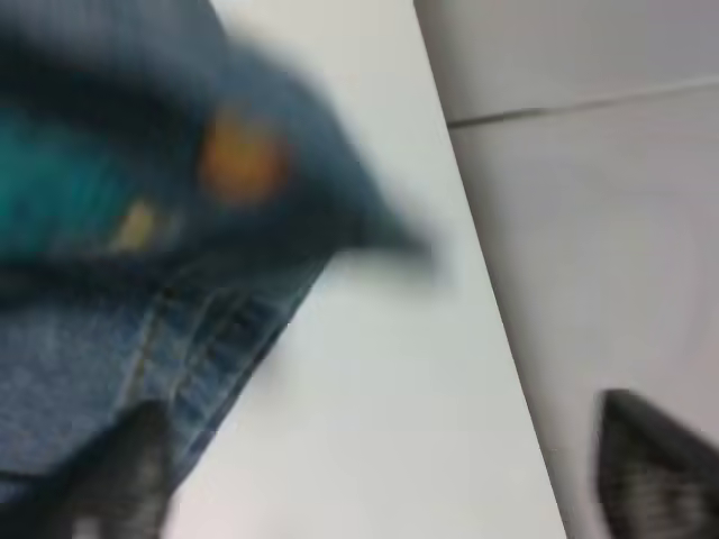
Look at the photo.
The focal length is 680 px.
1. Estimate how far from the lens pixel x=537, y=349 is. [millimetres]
Estimated at 376 millimetres.
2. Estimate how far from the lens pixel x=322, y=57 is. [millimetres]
Estimated at 275 millimetres.
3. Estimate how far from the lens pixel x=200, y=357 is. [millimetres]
Estimated at 247 millimetres.
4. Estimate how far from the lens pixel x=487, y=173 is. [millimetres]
Estimated at 347 millimetres.
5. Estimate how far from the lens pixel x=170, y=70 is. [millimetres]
Estimated at 234 millimetres.
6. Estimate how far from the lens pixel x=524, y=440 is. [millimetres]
Estimated at 378 millimetres.
